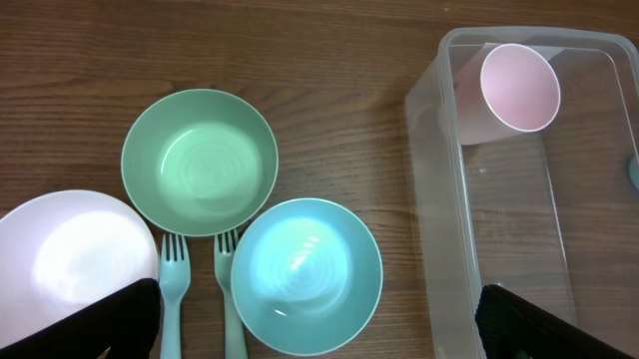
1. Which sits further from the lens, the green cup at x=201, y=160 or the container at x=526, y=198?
The container
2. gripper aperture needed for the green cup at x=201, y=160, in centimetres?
About 12.0 cm
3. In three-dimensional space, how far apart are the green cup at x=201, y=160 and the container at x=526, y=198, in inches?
About 13.4 in
